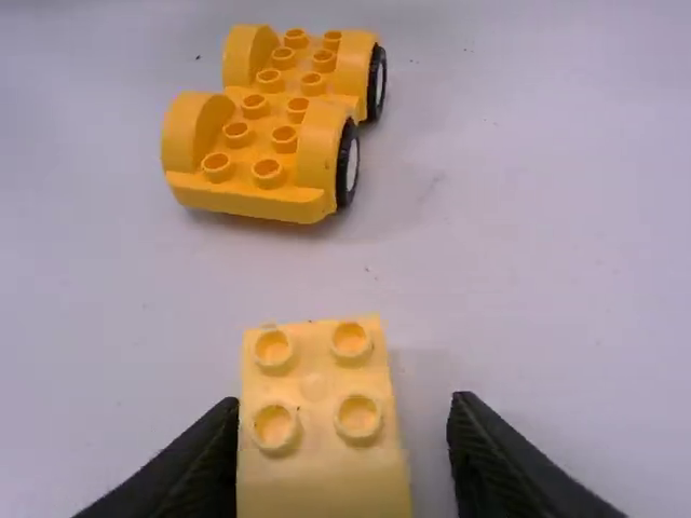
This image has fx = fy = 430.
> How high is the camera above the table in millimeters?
107mm
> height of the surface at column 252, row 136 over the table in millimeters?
24mm
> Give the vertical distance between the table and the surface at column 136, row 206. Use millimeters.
0mm
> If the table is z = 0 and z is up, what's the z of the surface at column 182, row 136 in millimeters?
30mm
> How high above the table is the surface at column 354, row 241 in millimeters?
0mm
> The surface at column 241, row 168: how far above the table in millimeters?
22mm
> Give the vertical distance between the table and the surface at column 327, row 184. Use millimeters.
22mm
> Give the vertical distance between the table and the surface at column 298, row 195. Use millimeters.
20mm
